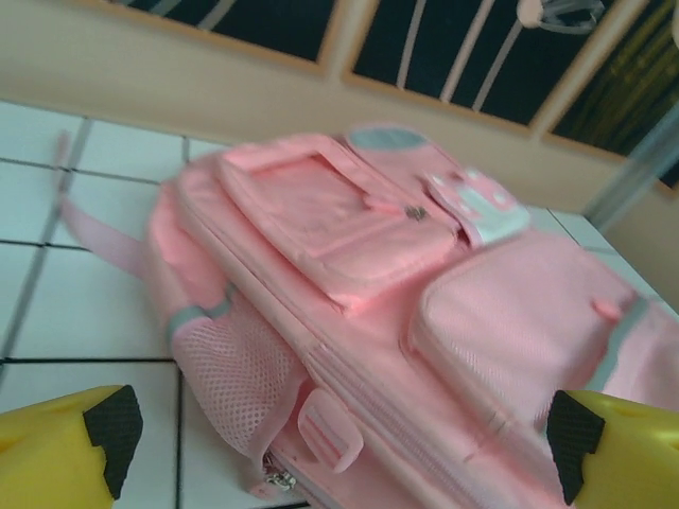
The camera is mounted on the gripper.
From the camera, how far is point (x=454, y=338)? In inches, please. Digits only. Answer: 8.8
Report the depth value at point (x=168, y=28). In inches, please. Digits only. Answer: 17.0
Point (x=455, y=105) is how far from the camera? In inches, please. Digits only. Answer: 22.9
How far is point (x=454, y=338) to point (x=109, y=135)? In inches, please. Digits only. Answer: 16.1
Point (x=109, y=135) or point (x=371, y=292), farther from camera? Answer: point (x=109, y=135)
